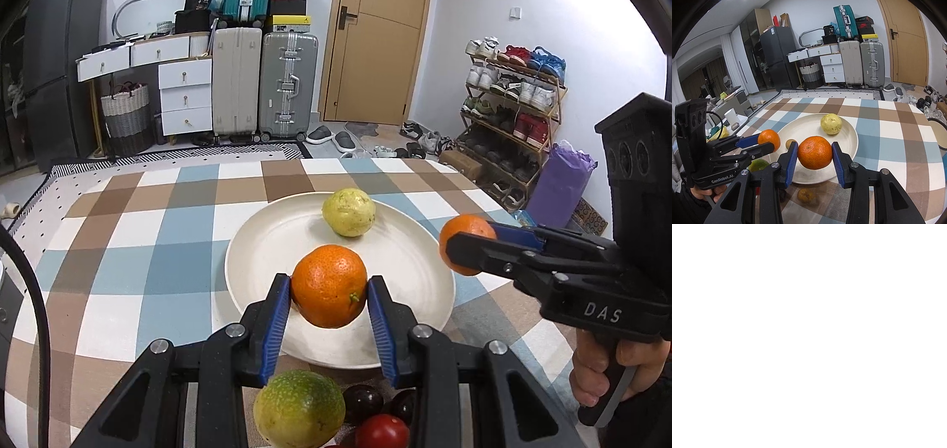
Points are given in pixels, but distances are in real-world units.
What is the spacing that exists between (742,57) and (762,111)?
2929 mm

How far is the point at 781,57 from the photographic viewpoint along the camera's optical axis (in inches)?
63.79

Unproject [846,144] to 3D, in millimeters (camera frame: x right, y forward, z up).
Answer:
(65, 205, -51)

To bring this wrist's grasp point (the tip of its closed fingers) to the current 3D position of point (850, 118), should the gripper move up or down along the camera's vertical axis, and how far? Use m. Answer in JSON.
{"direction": "up", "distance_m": 0.038}

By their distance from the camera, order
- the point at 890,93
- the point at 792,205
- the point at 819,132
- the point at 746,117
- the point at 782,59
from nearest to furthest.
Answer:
the point at 792,205, the point at 819,132, the point at 746,117, the point at 890,93, the point at 782,59

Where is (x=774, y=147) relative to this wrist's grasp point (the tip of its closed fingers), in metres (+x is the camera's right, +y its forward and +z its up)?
(-0.067, 0.034, -0.011)

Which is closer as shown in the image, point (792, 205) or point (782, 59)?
point (792, 205)

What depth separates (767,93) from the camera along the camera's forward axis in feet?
7.76

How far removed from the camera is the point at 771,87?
7.601ft

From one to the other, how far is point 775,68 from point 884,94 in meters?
1.98

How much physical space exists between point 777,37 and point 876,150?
208.3 cm

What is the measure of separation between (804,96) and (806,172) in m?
1.51

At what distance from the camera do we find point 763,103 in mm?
1757

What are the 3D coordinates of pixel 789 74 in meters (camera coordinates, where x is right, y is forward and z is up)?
(-0.458, 1.818, 0.827)

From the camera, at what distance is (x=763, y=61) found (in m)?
1.93

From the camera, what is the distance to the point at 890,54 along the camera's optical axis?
123.2cm

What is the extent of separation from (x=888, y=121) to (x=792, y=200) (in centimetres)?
28.5

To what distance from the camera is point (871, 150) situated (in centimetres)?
18.1

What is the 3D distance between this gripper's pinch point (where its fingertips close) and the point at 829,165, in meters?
0.07

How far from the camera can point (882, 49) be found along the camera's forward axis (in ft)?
3.08

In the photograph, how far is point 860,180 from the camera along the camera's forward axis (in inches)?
2.10

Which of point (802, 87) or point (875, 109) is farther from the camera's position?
point (802, 87)

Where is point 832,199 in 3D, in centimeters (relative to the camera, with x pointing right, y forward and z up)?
(2.8, 12.6, -12.4)

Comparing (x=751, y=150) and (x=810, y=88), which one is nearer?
(x=751, y=150)

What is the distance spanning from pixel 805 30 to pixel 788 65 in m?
0.83

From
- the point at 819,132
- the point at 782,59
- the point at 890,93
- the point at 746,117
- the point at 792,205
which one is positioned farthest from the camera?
the point at 782,59

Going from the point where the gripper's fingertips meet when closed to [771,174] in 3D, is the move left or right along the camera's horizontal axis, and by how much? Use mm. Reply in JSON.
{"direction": "left", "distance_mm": 28}
